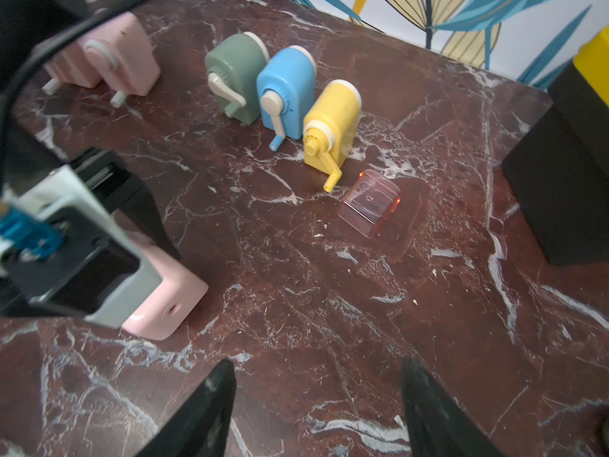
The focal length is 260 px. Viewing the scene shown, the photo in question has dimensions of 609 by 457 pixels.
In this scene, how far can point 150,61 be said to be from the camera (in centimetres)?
38.5

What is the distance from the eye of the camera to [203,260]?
288 mm

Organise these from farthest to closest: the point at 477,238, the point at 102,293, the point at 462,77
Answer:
the point at 462,77, the point at 477,238, the point at 102,293

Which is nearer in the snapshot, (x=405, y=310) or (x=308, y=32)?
(x=405, y=310)

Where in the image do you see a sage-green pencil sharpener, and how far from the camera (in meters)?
[236,71], 0.301 meters

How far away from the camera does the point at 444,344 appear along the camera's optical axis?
25.0 cm

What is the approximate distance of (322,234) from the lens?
0.984 feet

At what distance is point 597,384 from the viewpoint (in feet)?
0.764

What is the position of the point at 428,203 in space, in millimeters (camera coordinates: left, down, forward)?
(-157, -30, 316)

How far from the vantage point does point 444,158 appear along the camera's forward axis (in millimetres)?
344

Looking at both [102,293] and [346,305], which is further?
[346,305]

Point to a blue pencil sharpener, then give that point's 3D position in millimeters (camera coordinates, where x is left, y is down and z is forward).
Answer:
[287,87], at (18, -149, 289)

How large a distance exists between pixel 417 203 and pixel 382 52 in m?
0.285

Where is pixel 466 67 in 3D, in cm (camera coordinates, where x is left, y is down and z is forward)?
(-27.9, -25.7, 42.4)

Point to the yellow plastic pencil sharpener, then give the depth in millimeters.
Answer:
[330,130], 264 millimeters

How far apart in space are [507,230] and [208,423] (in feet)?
1.171

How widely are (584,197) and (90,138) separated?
576 millimetres

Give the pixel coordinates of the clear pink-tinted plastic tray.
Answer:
(370,208)

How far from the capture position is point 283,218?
30.8 cm

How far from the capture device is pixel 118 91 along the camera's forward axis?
371 mm

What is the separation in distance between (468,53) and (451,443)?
58.3 centimetres
